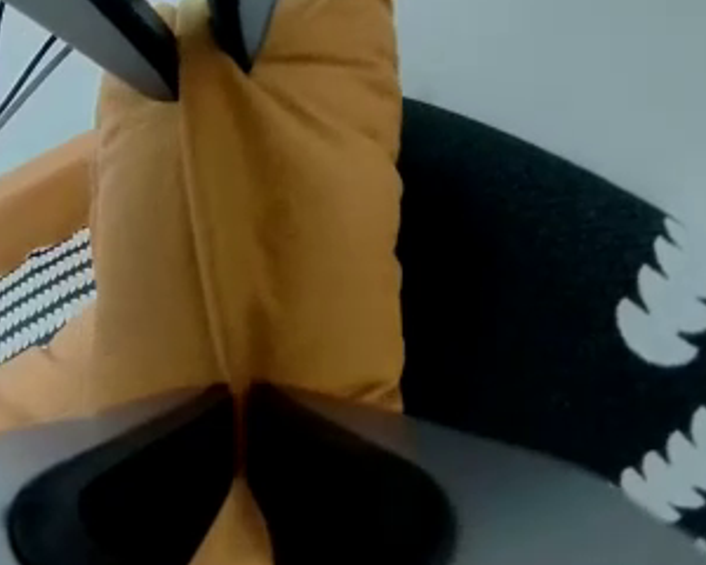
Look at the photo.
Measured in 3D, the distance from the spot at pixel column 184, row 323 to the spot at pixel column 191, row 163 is 5.8 centimeters.
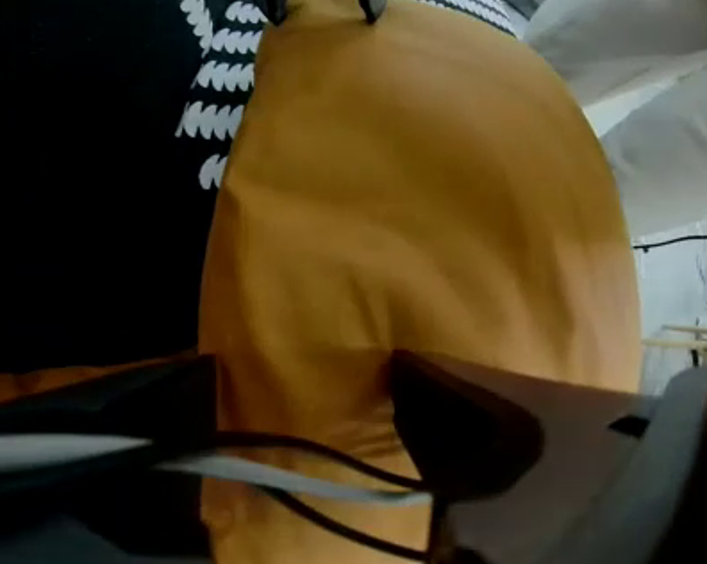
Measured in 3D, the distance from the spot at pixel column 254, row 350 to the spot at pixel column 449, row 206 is 11.5 centimeters.
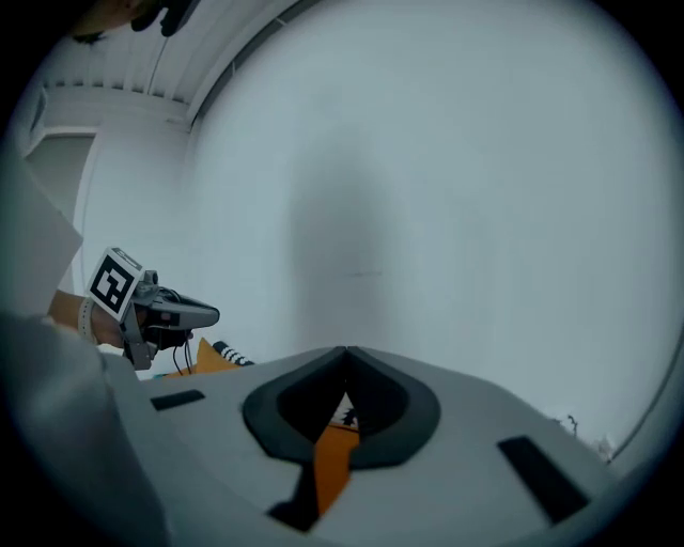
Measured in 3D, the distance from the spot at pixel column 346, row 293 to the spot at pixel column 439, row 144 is 33.9 centimeters.
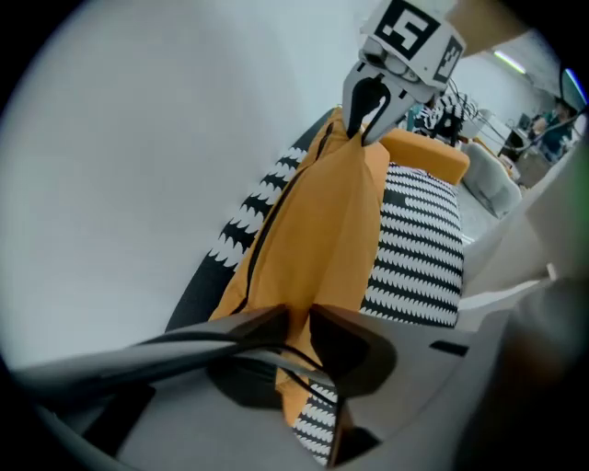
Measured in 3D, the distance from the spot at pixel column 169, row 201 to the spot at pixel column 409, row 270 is 60.3 centimeters.
